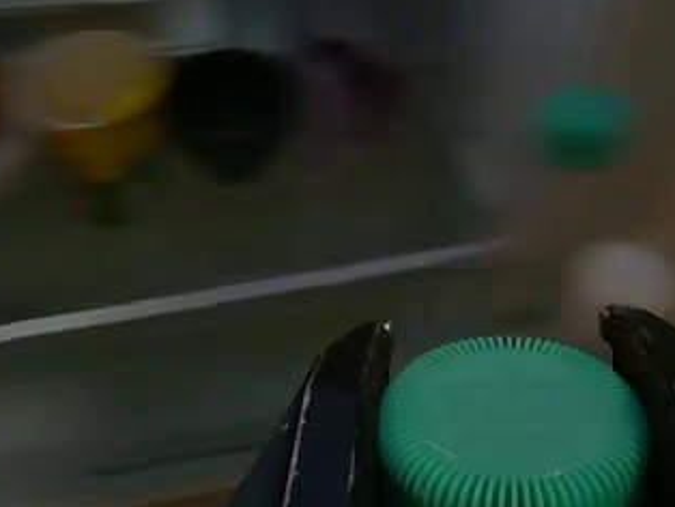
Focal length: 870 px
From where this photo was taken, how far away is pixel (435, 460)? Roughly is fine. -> About 8 cm.
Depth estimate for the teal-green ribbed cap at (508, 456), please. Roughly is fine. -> About 8 cm.
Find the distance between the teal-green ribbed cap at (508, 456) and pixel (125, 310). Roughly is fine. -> About 49 cm.
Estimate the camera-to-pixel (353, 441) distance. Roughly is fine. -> About 8 cm.
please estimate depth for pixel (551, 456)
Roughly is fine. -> About 8 cm.
